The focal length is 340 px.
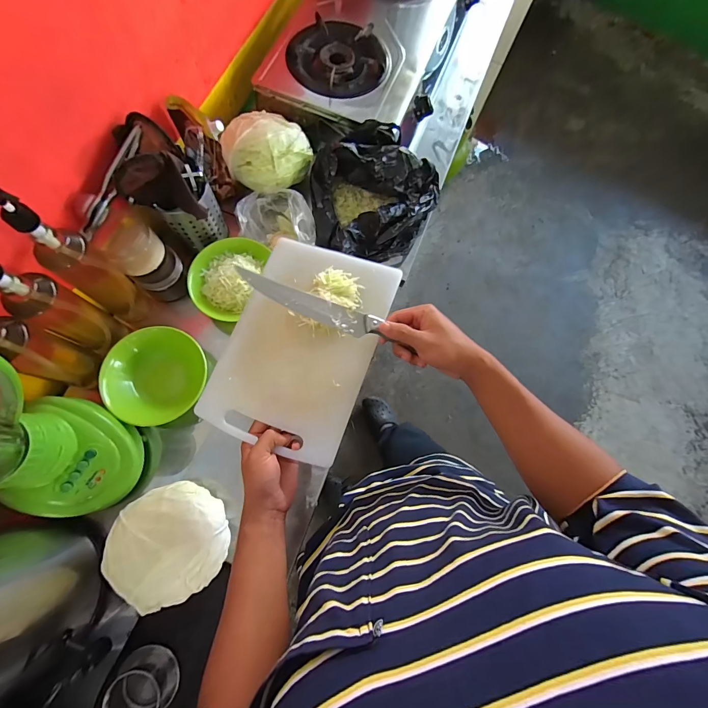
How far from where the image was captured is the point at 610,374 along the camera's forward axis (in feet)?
5.017

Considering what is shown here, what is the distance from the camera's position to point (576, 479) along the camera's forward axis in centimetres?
38.3

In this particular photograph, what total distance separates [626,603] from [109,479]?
2.144 ft

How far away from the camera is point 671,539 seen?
0.980 feet

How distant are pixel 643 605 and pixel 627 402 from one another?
5.459 feet

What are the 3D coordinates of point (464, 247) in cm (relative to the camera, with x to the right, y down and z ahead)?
(52.7, -51.0, 163.8)

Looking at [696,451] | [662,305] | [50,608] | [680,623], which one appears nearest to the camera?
[680,623]

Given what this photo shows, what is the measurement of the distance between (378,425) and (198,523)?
92.4 cm

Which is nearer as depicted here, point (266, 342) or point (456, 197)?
point (266, 342)

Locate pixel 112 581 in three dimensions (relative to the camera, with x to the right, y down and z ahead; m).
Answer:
(-0.350, 0.330, 0.496)

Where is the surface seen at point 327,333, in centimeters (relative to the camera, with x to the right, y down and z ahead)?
(-3.8, -3.0, 49.6)

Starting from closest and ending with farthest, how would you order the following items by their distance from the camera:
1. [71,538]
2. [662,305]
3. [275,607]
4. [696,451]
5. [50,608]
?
1. [275,607]
2. [50,608]
3. [71,538]
4. [696,451]
5. [662,305]

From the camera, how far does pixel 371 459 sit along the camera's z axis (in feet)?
4.446

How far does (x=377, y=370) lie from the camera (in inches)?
57.69

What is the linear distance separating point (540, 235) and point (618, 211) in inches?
18.23

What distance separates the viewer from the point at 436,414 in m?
1.446

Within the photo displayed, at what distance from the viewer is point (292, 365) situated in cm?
47.4

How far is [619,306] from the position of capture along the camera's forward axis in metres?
1.625

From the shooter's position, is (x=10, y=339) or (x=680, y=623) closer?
(x=680, y=623)

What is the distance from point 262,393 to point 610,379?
1.651m

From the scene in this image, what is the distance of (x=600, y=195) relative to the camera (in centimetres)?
174.5

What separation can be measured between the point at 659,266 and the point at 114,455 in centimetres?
224.6
